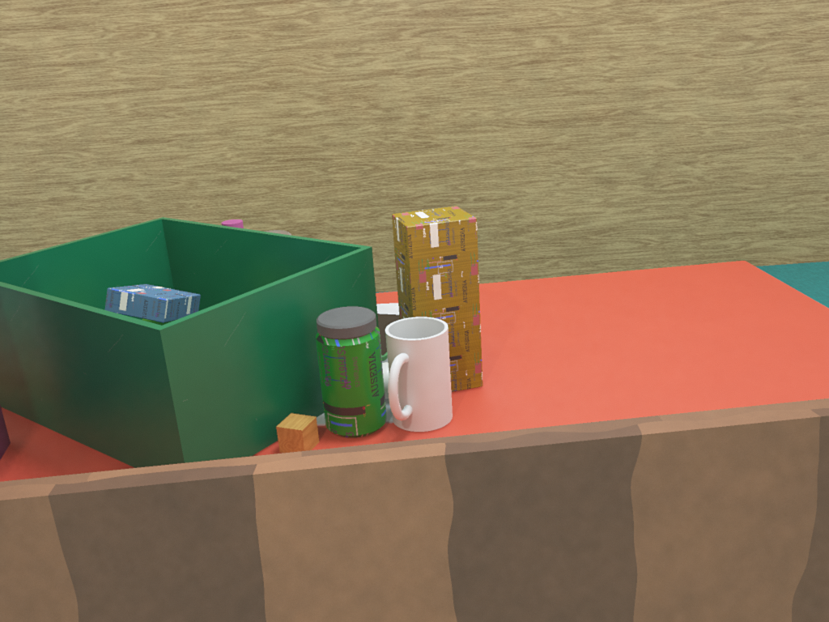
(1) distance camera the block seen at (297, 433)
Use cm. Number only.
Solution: 81
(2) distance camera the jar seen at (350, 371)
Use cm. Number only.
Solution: 81
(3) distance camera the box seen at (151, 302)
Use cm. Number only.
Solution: 93
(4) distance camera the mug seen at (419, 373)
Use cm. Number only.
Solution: 83
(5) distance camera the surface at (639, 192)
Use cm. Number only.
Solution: 347
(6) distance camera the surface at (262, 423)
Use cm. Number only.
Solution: 83
